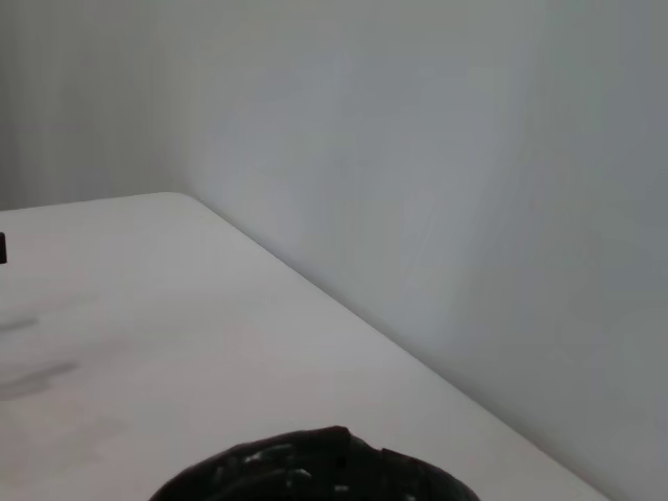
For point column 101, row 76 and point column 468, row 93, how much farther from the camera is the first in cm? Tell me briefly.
46.1 cm farther.
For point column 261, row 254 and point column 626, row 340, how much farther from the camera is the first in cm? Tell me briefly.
26.3 cm farther.
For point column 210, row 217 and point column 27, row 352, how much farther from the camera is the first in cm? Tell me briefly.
25.9 cm farther.
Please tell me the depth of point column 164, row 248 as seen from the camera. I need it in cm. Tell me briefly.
About 63.8 cm.
